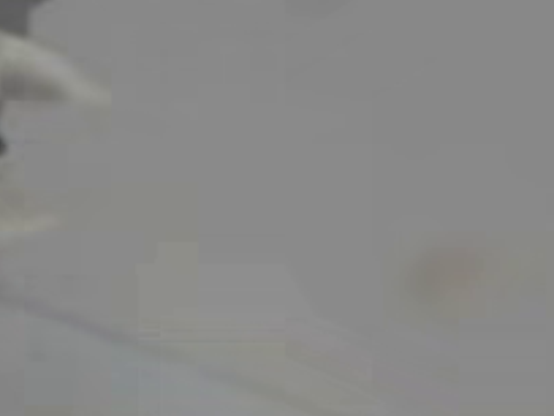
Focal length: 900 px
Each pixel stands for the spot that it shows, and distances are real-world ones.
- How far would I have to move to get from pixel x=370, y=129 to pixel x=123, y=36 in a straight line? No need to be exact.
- 0.20 meters
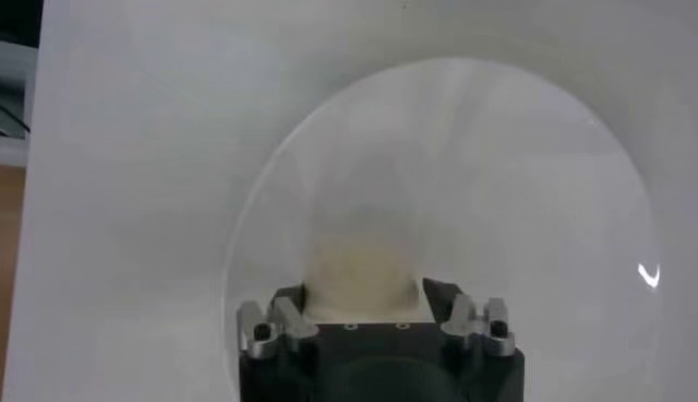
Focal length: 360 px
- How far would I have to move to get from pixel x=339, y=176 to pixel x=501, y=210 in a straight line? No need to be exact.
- 0.12 meters
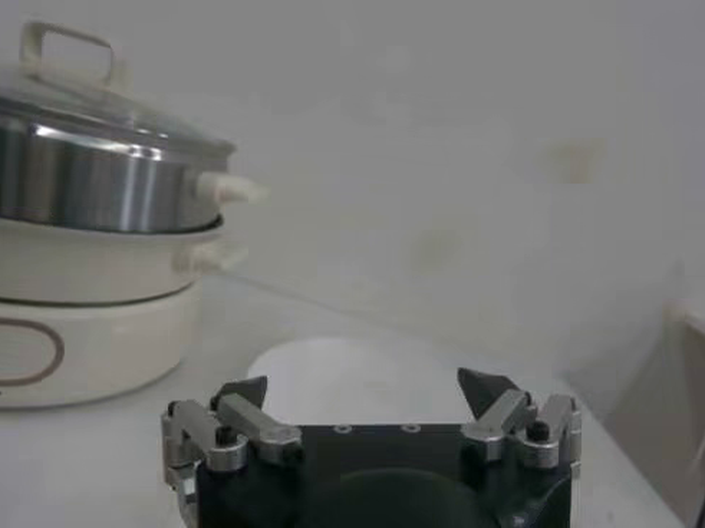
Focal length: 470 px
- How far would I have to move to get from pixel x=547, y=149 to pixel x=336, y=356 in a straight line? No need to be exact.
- 0.45 meters
